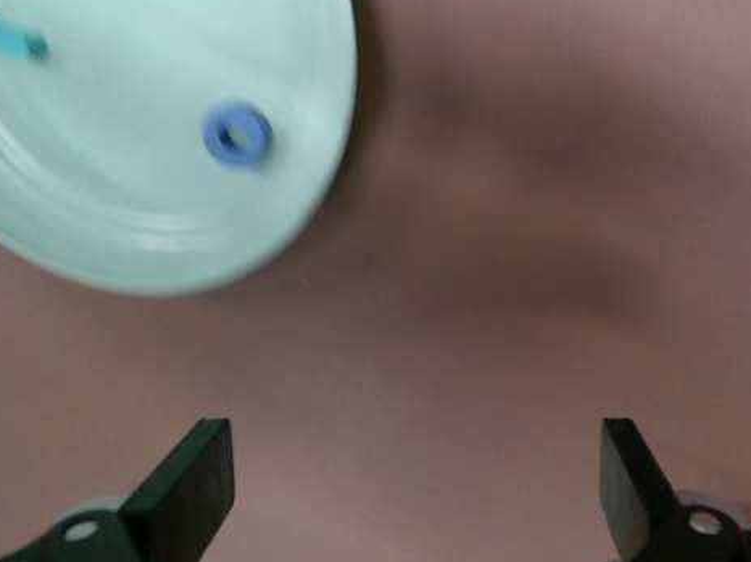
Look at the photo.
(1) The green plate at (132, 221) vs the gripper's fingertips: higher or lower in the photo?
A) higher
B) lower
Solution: A)
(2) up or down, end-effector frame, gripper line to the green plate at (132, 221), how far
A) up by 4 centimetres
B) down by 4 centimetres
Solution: A)
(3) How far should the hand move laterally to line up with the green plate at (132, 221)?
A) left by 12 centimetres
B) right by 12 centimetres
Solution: A)
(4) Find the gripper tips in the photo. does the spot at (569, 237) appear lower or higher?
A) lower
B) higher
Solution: B)
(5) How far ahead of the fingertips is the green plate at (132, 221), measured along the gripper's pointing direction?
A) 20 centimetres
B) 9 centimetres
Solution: B)
